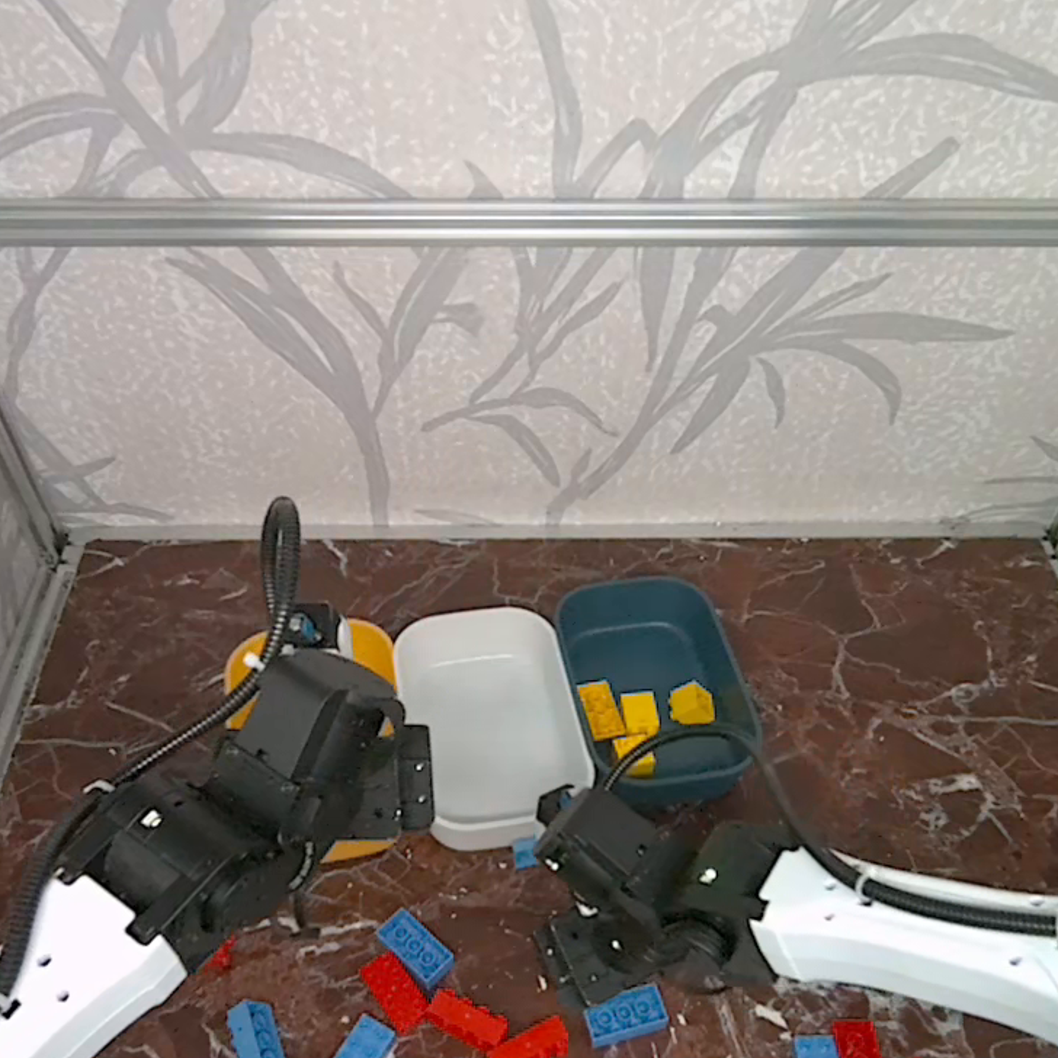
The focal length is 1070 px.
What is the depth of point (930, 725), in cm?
106.6
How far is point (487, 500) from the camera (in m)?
1.233
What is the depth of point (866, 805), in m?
1.013
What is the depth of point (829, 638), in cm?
113.9
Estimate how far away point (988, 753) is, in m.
1.047
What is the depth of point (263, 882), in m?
0.510
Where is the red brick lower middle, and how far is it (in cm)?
(528, 1054), 83.6 cm
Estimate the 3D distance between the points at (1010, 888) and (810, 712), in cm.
24.0
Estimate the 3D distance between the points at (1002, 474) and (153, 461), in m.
0.959
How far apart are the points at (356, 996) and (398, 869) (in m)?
0.119
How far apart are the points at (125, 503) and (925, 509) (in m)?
0.936
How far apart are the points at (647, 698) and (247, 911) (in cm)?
61.5
